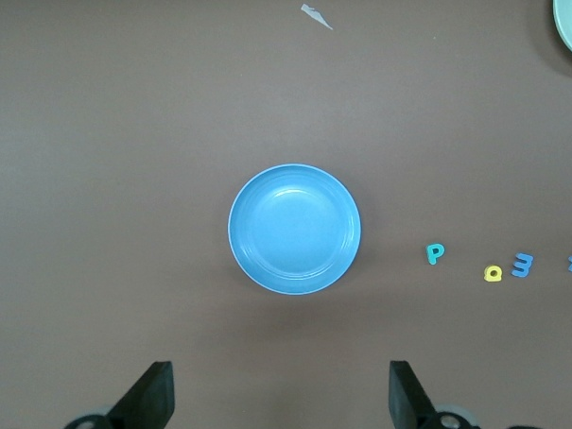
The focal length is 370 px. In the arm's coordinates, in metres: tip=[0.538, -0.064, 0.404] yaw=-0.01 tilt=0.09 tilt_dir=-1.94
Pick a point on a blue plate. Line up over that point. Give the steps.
Blue plate: at (295, 226)
Going straight down, the gripper lands at: (307, 225)
Gap right in the picture ≈ -0.018 m
Gap up in the picture ≈ -0.001 m
Picture right, in the arm's axes = (cos(yaw), sin(yaw)) = (cos(-0.01), sin(-0.01)) = (1.000, -0.010)
Picture up, in the arm's axes = (-sin(yaw), cos(yaw)) = (0.010, 1.000)
Move = gap right × picture right + gap up × picture up = -0.018 × (1.000, -0.010) + (-0.001) × (0.010, 1.000) = (-0.018, -0.001) m
Target = tip + move = (0.538, -0.064) + (-0.018, -0.001) = (0.520, -0.065) m
Distance to move = √((-0.018)² + (-0.001)²) = 0.018 m
Already lined up (within 0.02 m)? 0.018 < 0.02, so yes
